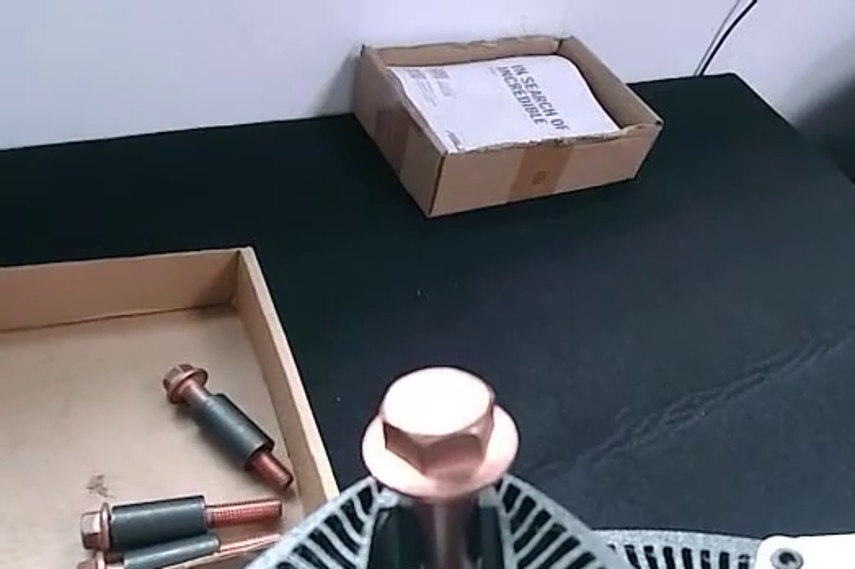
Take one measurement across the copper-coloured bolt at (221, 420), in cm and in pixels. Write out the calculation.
Real size ≈ 8.4 cm
Edge pixels: (171, 370), (288, 486)
Size in the image = √((288 − 171)² + (486 − 370)²) = 165 px
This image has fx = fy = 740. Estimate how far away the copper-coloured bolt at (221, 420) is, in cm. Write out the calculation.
Depth = focal length × real size ÷ size in the image = 740 × 8.4 ÷ 165 = 37.7 cm
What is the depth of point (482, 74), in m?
0.57
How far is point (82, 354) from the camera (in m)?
0.38
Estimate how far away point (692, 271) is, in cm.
52.5
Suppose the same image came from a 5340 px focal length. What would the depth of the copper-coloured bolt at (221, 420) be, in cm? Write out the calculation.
Depth = focal length × real size ÷ size in the image = 5340 × 8.4 ÷ 165 = 271.9 cm
